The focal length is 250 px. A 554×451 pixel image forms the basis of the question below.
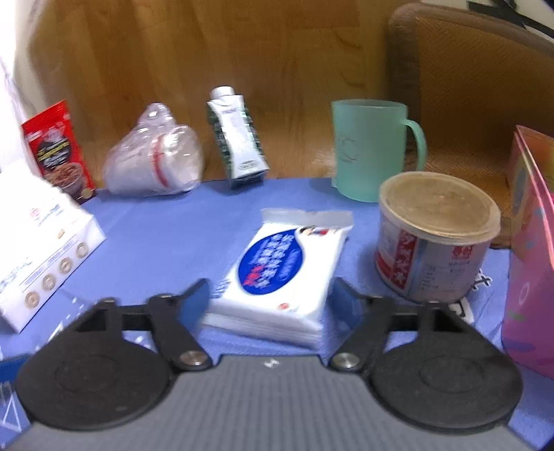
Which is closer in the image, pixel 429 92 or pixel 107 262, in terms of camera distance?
pixel 107 262

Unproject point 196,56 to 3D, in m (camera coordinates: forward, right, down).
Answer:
(0.310, -0.106, -0.241)

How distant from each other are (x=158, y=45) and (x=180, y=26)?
0.165 ft

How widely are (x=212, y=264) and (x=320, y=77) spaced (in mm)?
270

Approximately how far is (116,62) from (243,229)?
38.5 cm

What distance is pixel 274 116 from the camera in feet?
1.132

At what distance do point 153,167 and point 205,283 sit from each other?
23.4 centimetres

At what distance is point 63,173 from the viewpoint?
0.326m

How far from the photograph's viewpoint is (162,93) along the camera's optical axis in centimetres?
35.4

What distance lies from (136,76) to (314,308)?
436 millimetres

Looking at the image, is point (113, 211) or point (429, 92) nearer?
point (429, 92)

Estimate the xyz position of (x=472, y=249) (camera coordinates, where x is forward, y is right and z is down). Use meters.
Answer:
(0.107, 0.111, 0.015)

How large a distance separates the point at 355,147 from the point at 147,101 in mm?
346

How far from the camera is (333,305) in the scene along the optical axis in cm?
13.8

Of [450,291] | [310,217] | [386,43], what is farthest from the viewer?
[386,43]

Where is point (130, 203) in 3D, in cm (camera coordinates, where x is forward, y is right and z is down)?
(32.5, -19.6, -2.5)

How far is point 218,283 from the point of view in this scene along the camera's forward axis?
16.4 cm

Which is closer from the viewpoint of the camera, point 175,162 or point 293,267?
point 293,267

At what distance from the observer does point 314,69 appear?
11.55 inches

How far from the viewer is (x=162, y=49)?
1.007 feet

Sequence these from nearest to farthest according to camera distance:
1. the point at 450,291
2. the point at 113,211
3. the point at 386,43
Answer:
the point at 450,291 < the point at 386,43 < the point at 113,211

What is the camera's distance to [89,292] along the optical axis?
7.23 inches

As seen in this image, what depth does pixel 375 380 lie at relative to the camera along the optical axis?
1.84 inches
